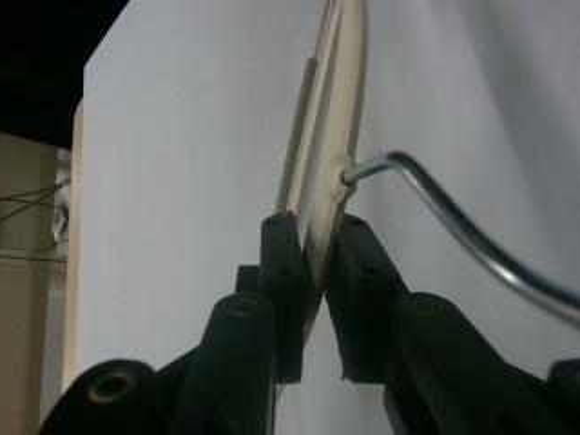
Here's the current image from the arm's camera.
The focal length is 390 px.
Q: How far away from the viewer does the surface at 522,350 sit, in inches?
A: 5.4 in
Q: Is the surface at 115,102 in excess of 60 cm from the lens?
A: no
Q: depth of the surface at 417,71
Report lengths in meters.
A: 0.183 m
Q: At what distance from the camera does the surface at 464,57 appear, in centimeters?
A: 16.9 cm
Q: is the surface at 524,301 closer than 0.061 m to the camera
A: no
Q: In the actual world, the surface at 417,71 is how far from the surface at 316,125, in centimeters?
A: 5.8 cm
